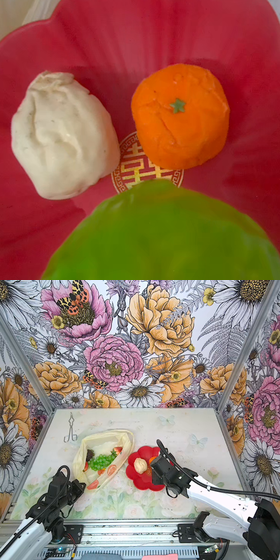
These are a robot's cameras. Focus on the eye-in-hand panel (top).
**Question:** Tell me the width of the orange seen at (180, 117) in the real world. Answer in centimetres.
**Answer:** 6.0 cm

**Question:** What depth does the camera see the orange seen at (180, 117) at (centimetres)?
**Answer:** 15.6 cm

